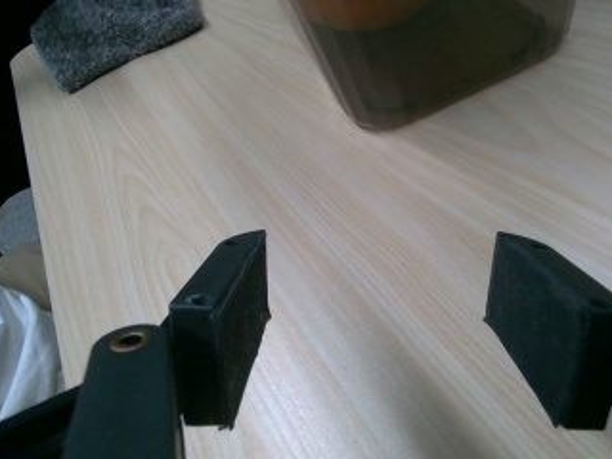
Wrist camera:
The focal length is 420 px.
point (43, 326) depth from viewpoint = 0.34 m.
which nearer point (429, 364) or point (58, 104) = Point (429, 364).
point (62, 270) range from camera = 0.26 m.
depth order point (425, 209) vs point (475, 440) - farther = Point (425, 209).
point (173, 152) depth (from camera) = 0.29 m.
point (425, 209) distance from point (58, 104) = 0.38 m.
